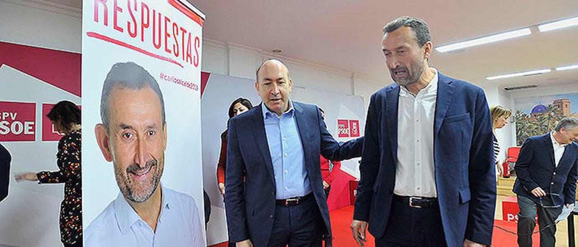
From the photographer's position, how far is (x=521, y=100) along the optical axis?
9.28m

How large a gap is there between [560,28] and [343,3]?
299cm

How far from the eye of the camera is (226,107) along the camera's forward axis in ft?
13.3

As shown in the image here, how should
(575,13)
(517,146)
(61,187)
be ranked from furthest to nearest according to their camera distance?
(517,146) > (575,13) > (61,187)

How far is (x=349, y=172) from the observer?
20.5ft

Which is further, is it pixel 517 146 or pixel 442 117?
pixel 517 146

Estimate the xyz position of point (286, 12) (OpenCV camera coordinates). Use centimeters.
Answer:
(-3, -119, 332)

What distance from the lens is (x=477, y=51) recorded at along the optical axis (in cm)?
498

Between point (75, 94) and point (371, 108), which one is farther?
point (75, 94)

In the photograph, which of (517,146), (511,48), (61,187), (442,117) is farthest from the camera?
(517,146)

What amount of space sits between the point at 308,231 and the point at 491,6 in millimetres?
3121

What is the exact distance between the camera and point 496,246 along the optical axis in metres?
3.67

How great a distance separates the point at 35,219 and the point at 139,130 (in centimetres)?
218

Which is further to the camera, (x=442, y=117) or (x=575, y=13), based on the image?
(x=575, y=13)

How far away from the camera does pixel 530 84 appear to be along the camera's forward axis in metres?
8.34

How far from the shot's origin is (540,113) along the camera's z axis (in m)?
8.97

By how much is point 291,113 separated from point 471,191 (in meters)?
0.93

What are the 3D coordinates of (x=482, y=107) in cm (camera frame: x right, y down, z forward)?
(81, -7, 130)

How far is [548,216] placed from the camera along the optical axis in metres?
2.99

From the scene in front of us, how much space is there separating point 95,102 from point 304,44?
12.3 feet

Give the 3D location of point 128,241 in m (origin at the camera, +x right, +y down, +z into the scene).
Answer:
(-0.62, 0.46, 1.19)

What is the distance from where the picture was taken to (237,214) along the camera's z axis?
1.61 metres

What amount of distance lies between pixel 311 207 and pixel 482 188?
79cm
